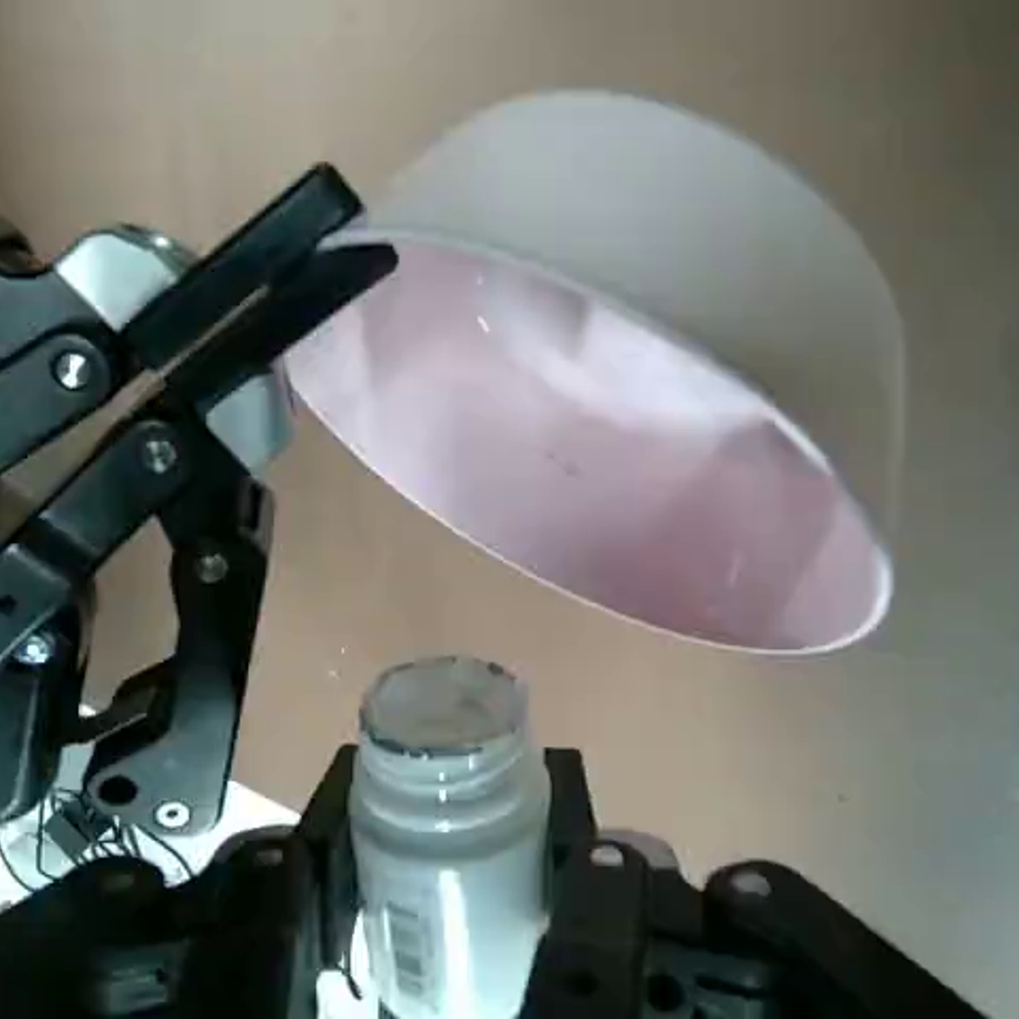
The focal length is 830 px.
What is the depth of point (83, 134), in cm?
41.3
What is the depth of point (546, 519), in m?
0.213
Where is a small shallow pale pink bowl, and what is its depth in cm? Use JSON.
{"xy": [623, 366], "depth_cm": 20.6}
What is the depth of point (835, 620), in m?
0.159
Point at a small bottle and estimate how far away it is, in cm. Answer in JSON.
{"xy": [448, 807], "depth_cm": 11.9}
